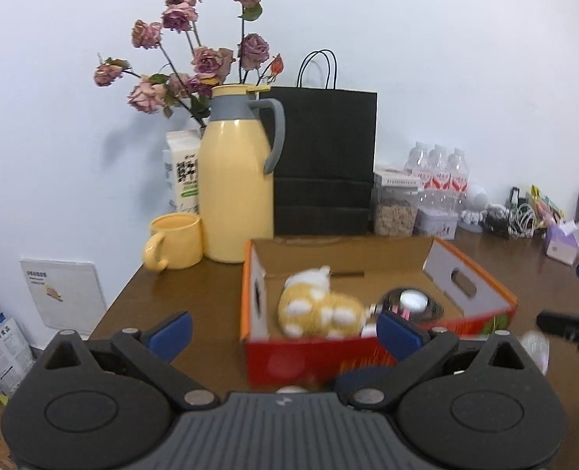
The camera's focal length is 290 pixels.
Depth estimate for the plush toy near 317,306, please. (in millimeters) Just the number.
315
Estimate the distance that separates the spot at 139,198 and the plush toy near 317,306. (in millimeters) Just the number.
637
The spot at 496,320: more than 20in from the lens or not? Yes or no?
No.
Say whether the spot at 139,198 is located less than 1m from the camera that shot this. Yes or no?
Yes.
